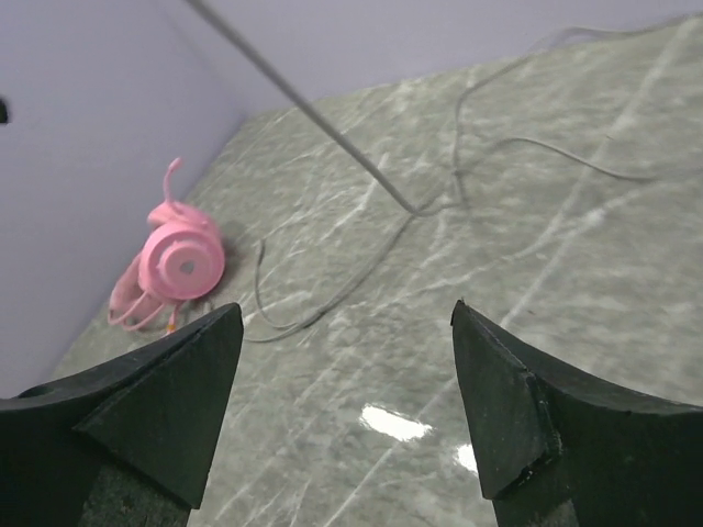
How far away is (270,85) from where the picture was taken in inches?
33.26

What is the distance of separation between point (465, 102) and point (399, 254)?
244 mm

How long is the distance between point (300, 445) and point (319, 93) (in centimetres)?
63.9

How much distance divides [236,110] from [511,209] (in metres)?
0.729

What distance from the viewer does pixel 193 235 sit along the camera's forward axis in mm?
556

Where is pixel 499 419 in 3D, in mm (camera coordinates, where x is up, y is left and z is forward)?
(-37, -32, 99)

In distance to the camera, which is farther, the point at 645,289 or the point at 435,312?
the point at 435,312

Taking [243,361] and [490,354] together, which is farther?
[243,361]

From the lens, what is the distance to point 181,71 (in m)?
0.848

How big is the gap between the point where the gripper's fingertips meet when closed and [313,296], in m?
0.340

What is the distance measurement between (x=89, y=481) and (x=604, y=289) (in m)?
0.342

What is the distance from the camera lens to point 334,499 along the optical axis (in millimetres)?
332

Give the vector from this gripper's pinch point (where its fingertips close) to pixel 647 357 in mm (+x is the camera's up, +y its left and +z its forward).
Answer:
(-45, -195, 133)

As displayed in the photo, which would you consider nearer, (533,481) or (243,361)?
(533,481)

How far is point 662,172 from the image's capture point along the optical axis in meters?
0.355

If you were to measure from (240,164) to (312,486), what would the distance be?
622 mm

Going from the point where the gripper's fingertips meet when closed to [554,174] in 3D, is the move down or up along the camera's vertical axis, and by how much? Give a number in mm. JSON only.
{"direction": "up", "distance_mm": 103}

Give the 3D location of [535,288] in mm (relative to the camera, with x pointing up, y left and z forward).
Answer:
(-22, -144, 353)

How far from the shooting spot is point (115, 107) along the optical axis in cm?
76.2

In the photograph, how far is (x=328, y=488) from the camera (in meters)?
0.340

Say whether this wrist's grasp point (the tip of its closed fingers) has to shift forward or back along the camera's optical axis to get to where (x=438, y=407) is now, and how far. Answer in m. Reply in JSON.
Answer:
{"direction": "forward", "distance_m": 0.184}

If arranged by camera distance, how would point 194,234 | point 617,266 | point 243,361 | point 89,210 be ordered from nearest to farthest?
point 617,266 < point 243,361 < point 194,234 < point 89,210

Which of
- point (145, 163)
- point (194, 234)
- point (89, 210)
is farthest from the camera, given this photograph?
point (145, 163)

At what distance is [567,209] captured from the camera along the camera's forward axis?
0.383 metres

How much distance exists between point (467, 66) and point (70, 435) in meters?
0.654

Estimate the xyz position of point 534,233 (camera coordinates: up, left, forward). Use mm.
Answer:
(25, -156, 385)

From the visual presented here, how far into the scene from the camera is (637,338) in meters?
0.291
